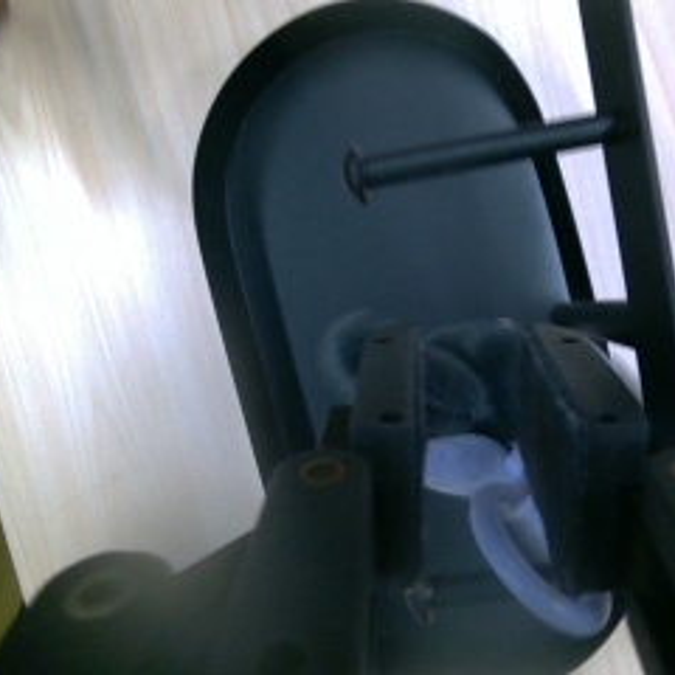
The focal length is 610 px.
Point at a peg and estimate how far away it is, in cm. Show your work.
Position in the image: (471, 150)
Opposite edges: (344, 176), (619, 136)
Apparent size = sqrt((619 - 344)^2 + (176 - 136)^2) = 278 px
Physical size: about 4.2 cm
Distance from the camera = focal length * physical size / apparent size = 610 * 4.2 / 278 = 9.2 cm
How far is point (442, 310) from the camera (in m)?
0.277
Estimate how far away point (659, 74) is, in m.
0.263
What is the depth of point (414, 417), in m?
0.078
